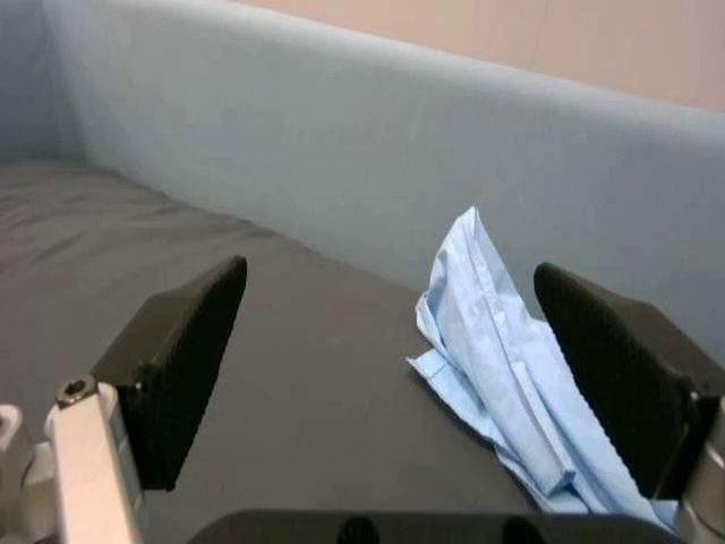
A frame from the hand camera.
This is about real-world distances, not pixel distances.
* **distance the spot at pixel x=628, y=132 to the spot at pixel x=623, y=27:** 140 mm.
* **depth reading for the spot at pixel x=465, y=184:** 761 mm.
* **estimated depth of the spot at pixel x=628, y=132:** 663 mm.
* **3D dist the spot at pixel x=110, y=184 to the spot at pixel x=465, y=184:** 846 mm.
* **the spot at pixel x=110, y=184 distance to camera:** 899 mm.
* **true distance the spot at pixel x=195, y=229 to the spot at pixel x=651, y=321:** 841 mm.
